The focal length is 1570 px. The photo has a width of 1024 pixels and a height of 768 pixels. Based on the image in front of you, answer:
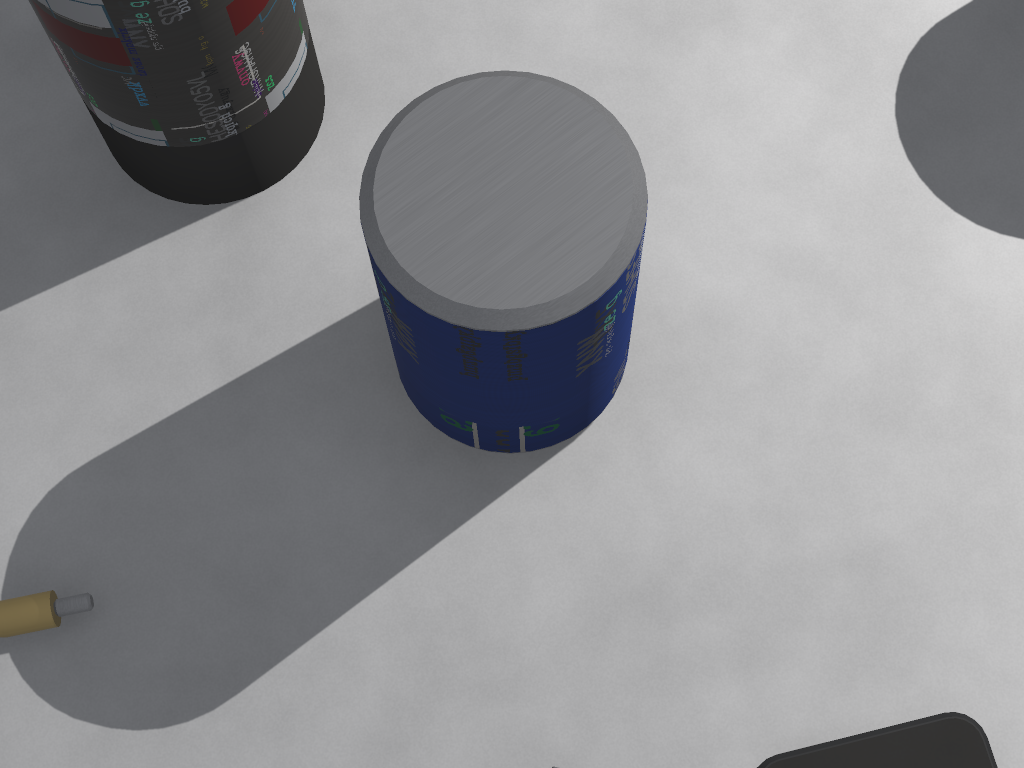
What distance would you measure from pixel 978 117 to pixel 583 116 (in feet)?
0.607

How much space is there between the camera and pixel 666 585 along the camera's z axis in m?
0.475

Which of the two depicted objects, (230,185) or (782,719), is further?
(230,185)

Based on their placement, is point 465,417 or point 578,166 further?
point 465,417

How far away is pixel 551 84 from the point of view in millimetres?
409

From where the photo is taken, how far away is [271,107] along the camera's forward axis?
0.486m

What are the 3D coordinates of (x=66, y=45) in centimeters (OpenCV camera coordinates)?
(-12.6, -9.6, 44.4)

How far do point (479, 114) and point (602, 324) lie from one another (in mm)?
63

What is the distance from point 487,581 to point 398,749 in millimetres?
56

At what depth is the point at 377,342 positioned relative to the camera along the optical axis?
50.4cm

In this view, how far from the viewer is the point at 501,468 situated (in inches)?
19.25

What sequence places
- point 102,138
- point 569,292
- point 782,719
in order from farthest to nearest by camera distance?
point 102,138 > point 782,719 > point 569,292

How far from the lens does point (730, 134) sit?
52.7 cm

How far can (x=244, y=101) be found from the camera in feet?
1.551

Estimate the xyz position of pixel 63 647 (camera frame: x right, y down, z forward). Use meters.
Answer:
(-0.135, 0.079, 0.473)

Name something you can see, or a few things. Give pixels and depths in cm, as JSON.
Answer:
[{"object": "can", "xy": [506, 255], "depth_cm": 39.3}]

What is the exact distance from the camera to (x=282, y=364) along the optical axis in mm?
502
